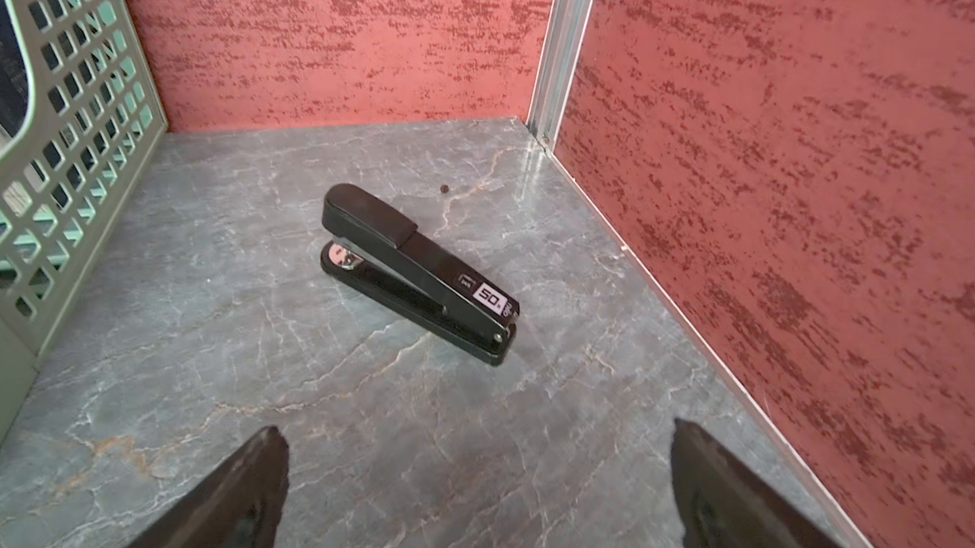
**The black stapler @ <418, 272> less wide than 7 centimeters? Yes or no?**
Yes.

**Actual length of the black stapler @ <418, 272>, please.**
Looks like 15 centimeters.

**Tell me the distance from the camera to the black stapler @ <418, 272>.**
That's 25 centimeters.

